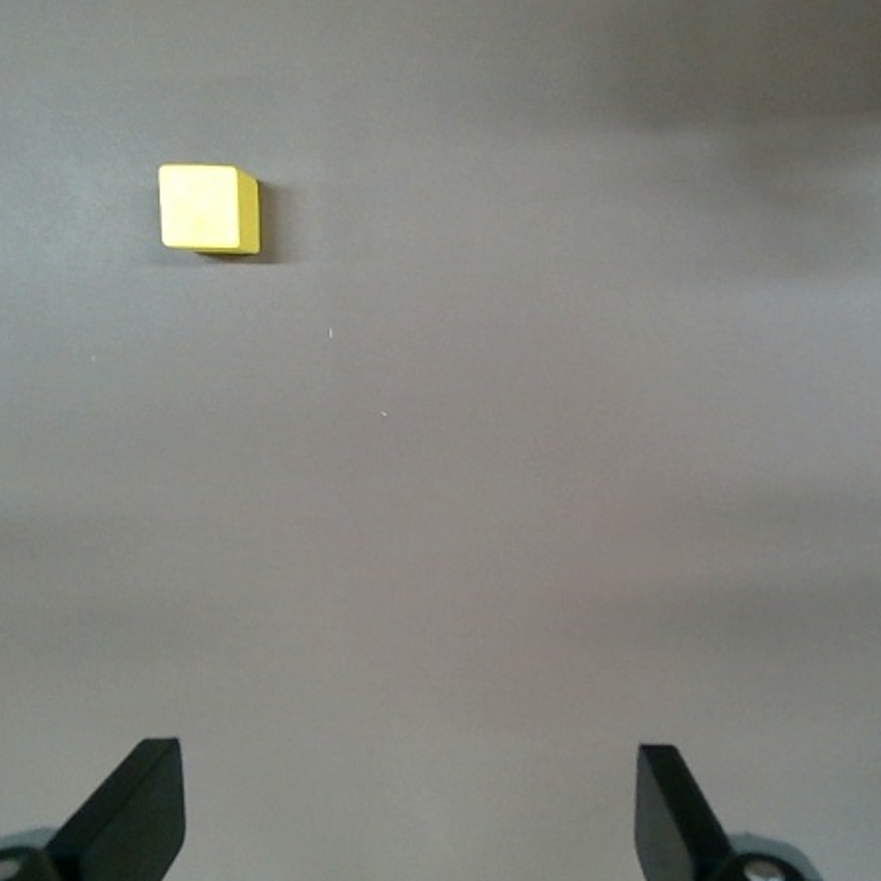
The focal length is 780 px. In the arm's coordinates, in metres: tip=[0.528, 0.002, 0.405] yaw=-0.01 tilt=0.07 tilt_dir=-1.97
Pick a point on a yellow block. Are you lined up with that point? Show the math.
Yellow block: pixel (208, 200)
Spot straight below the gripper: (463, 463)
Offset right in the image: about -0.155 m
Offset up in the image: about 0.175 m
Image right, in the arm's axes = (cos(yaw), sin(yaw)) = (cos(-0.01), sin(-0.01)) = (1.000, -0.010)
Image up, in the arm's axes = (-sin(yaw), cos(yaw)) = (0.010, 1.000)
Move = offset right * image right + offset up * image up = -0.155 * (1.000, -0.010) + 0.175 * (0.010, 1.000) = (-0.153, 0.177) m
Target = tip + move = (0.528, 0.002) + (-0.153, 0.177) = (0.375, 0.179) m
Length of the move = sqrt((-0.153)^2 + 0.177^2) = 0.234 m
Lined up (within 0.02 m)? 0.234 >= 0.02, so no
